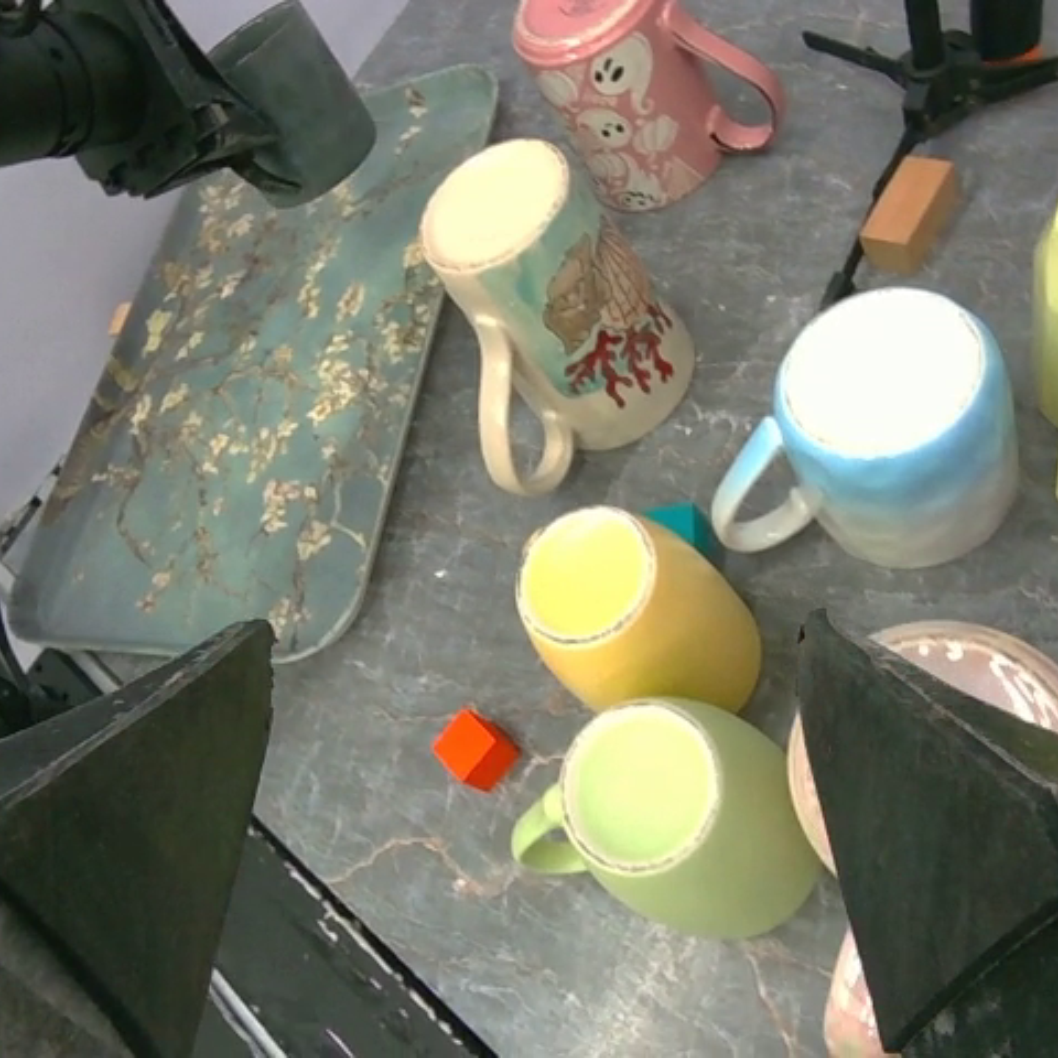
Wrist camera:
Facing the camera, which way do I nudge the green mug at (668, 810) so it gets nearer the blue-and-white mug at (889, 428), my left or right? Left
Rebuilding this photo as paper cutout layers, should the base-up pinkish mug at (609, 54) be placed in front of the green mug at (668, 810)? No
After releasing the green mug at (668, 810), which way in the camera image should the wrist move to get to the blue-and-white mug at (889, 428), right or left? Right
